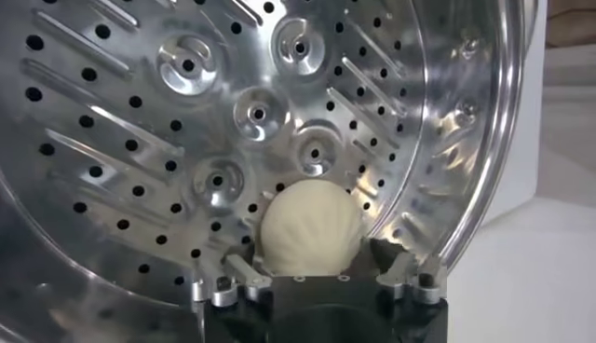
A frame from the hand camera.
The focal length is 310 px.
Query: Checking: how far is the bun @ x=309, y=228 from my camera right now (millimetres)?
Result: 228 millimeters
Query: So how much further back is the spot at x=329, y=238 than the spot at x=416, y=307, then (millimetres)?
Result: 82 millimeters
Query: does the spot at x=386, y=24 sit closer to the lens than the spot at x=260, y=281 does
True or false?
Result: False
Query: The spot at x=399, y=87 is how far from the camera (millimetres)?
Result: 240 millimeters
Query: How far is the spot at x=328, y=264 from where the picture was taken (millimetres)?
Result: 225 millimeters
